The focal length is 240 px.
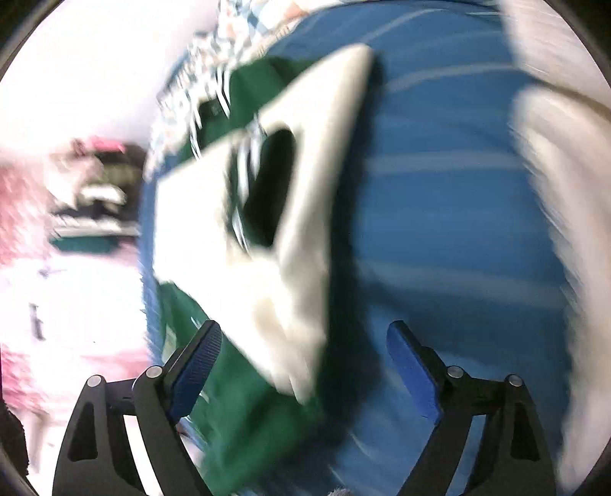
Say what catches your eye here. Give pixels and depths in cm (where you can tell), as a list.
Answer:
- blue striped bed sheet [439,191]: 11.4 cm
- jacket [244,401]

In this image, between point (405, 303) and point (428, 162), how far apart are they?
0.281 ft

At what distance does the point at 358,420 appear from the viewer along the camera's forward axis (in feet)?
0.46

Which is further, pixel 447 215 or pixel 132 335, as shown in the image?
pixel 132 335

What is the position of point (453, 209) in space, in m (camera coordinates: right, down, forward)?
(0.082, -0.027, 0.109)

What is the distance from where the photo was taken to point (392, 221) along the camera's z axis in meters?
0.14

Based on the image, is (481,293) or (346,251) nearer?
(481,293)

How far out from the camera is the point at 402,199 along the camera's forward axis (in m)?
0.13

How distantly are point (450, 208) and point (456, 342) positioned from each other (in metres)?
0.07

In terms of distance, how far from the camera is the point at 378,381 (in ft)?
0.44

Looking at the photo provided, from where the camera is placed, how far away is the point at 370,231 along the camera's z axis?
0.14 metres

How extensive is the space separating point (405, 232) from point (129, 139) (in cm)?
209.3

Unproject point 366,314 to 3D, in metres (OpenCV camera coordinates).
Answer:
(0.039, 0.037, 0.144)

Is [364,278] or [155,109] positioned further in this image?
[155,109]

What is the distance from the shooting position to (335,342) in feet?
0.52

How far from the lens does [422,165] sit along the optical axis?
0.394 ft

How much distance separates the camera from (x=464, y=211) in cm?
10.5

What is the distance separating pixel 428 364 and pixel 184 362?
94 millimetres
